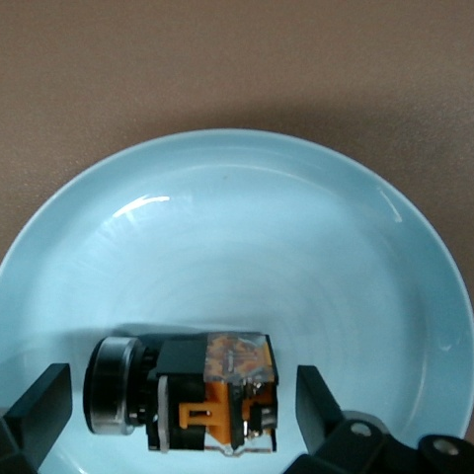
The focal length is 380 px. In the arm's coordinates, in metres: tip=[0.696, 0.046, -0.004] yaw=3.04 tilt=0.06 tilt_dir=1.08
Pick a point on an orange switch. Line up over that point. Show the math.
Orange switch: pixel (202, 396)
Where the gripper would land: (183, 385)
Error right in the image ≈ 0.009 m
Error up in the image ≈ 0.016 m, ignoring height (the point only appears below the landing spot because of the viewpoint)
Image right, in the arm's axes = (cos(yaw), sin(yaw)) = (cos(3.04), sin(3.04)) = (-0.995, 0.101)
Image up, in the arm's axes = (-sin(yaw), cos(yaw)) = (-0.101, -0.995)
Move = error right × image right + error up × image up = 0.009 × (-0.995, 0.101) + 0.016 × (-0.101, -0.995) = (-0.011, -0.015) m
Target = tip + move = (0.696, 0.046) + (-0.011, -0.015) = (0.685, 0.031) m
Distance to move = √((-0.011)² + (-0.015)²) = 0.019 m
Already lined up (within 0.02 m)? 0.019 < 0.02, so yes
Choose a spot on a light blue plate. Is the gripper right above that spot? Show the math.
Light blue plate: pixel (224, 218)
Where the gripper would land: (183, 385)
Error right in the image ≈ 0.018 m
Error up in the image ≈ 0.072 m
Image right, in the arm's axes = (cos(yaw), sin(yaw)) = (cos(3.04), sin(3.04)) = (-0.995, 0.101)
Image up, in the arm's axes = (-sin(yaw), cos(yaw)) = (-0.101, -0.995)
Move = error right × image right + error up × image up = 0.018 × (-0.995, 0.101) + 0.072 × (-0.101, -0.995) = (-0.025, -0.070) m
Target = tip + move = (0.696, 0.046) + (-0.025, -0.070) = (0.671, -0.024) m
Distance to move = √((-0.025)² + (-0.070)²) = 0.074 m
Lined up (within 0.02 m)? 0.074 ≥ 0.02, so no
